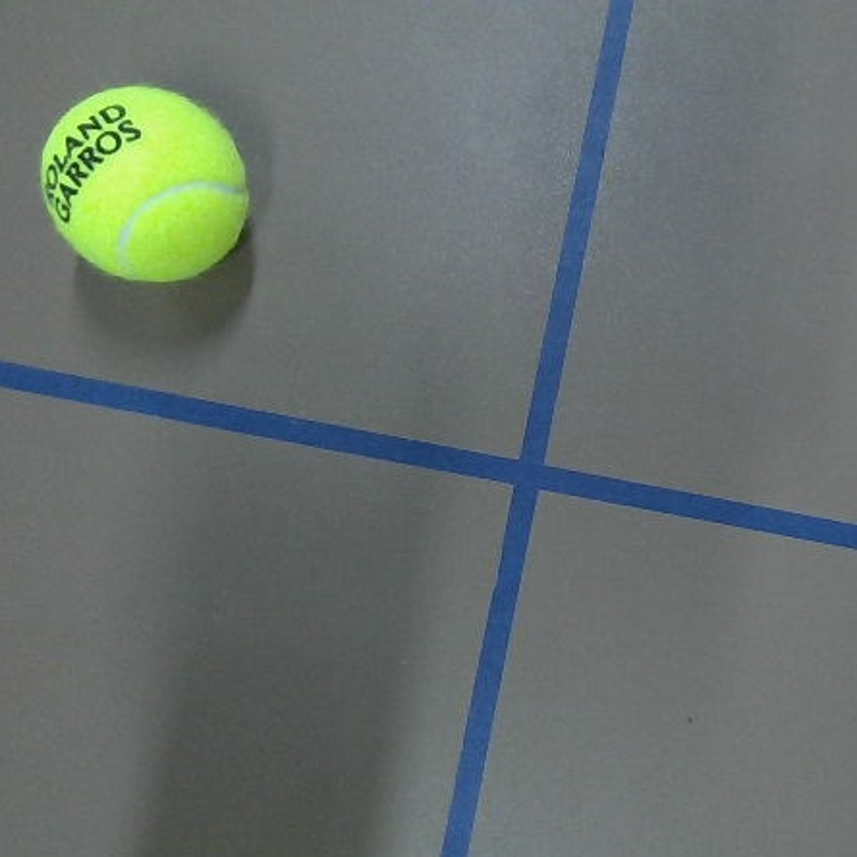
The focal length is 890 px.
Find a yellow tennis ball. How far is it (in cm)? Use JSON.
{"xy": [143, 172], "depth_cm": 29.8}
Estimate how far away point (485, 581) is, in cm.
35.2
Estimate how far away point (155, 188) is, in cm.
30.1
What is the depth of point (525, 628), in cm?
35.1
